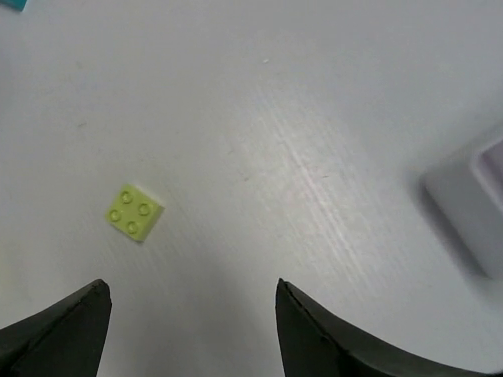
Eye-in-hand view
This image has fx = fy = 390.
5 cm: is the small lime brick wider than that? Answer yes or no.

no

